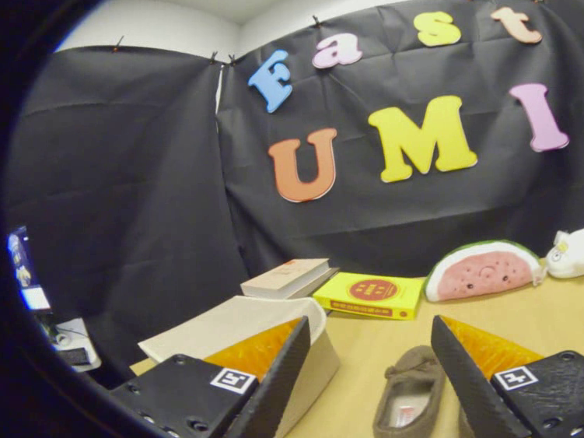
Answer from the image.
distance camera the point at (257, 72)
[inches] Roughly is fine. About 47 inches.
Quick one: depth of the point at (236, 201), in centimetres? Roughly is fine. About 124 centimetres.
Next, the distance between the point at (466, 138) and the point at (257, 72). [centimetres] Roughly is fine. About 116 centimetres.
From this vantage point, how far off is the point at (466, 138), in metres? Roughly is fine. About 0.66 metres.
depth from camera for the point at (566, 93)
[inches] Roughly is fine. About 14 inches.
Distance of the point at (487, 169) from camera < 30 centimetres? No.
